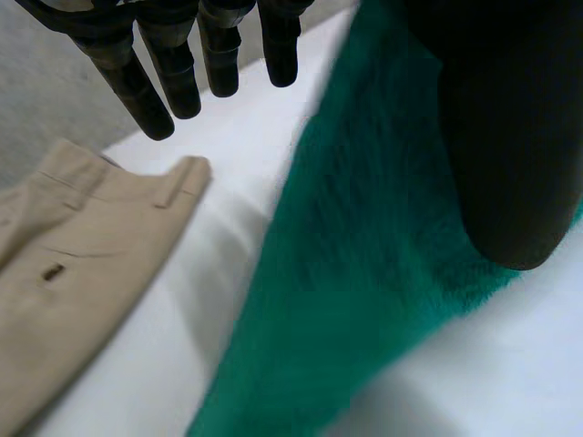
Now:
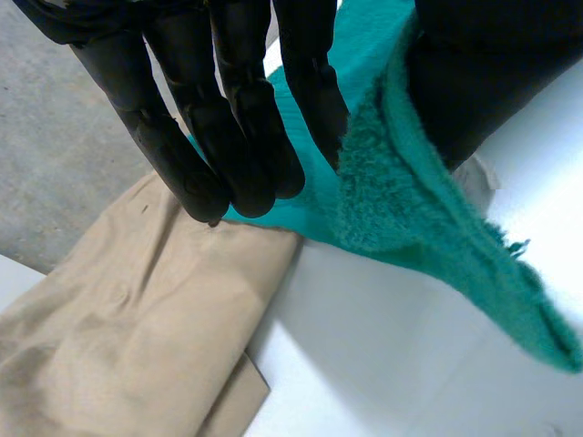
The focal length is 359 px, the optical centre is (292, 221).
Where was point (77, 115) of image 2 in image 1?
out of view
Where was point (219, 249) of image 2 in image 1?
[30, 315]
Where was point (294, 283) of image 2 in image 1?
[82, 384]
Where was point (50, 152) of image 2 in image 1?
out of view
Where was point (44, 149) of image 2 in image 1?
out of view
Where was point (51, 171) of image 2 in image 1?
out of view
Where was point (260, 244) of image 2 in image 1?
[71, 324]
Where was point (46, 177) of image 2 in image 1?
out of view
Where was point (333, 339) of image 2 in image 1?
out of view
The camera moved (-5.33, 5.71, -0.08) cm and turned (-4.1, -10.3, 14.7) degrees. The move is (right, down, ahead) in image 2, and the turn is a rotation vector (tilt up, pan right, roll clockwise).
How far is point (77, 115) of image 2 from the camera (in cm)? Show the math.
Same point in image 1: out of view, so can't triangulate
Estimated depth: about 50.5 cm
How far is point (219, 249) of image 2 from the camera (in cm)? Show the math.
Same point in image 1: (30, 315)
Lens distortion: small
With the camera's turn undone = (30, 315) rotated by (4.1, 10.3, -14.7) degrees = (146, 329)
Parallax in y = 329 - 249 = 80 px
Pixels from centre = 329 - 221 = 108 px
Depth = (focal length * move down - pixels from centre * move ahead) / parallax = (359 * 5.71 - 108 * (-0.08)) / 80 = (2049.89 - (-8.64)) / 80 = 2058.53 / 80 = 25.7 cm
